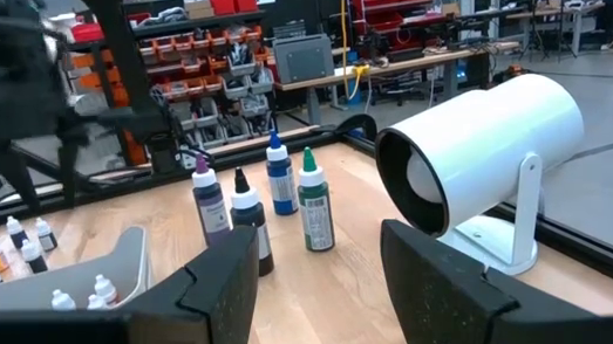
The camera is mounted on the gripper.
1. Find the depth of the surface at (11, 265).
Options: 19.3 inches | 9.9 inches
19.3 inches
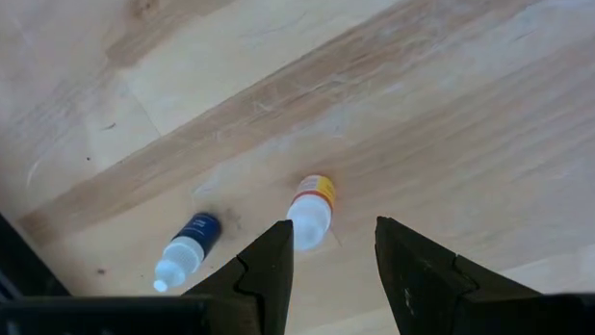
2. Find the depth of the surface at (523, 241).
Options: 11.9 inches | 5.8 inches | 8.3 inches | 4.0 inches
5.8 inches
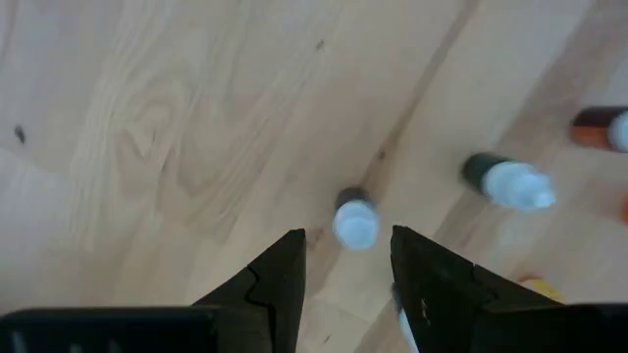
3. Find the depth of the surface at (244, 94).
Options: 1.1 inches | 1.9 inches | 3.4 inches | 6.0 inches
6.0 inches
